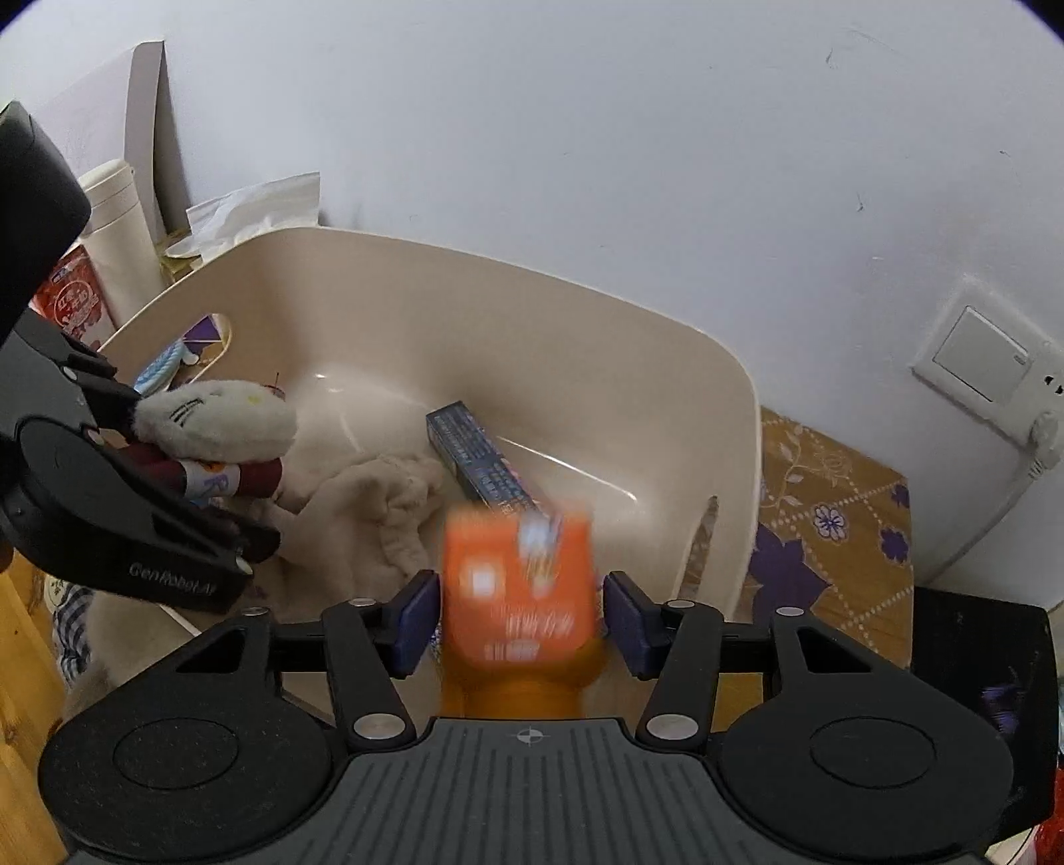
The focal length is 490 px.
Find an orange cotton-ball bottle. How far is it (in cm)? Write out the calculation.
Location: (523, 650)
Opposite edges: (443, 615), (597, 615)
Size in the image = 597 - 443 = 154 px
Physical size ~ 3.6 cm
Distance = focal length * physical size / size in the image = 490 * 3.6 / 154 = 11.5 cm
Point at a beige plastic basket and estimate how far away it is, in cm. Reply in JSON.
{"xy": [626, 412], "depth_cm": 24.7}
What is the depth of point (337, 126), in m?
0.324
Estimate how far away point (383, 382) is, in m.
0.300
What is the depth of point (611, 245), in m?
0.329
